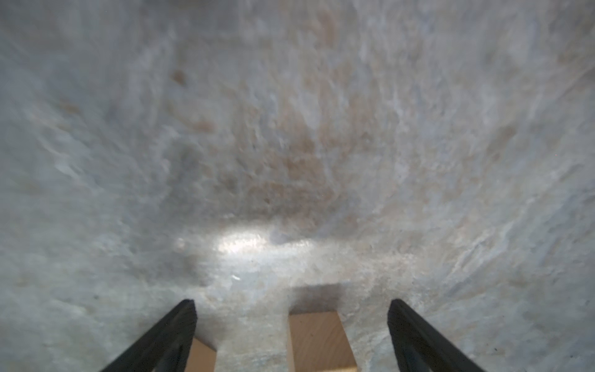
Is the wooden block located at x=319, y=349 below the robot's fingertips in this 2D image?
yes
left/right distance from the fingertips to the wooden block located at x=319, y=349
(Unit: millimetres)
13mm right
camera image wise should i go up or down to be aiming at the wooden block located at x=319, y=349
down
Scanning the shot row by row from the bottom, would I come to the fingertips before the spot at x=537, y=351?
no
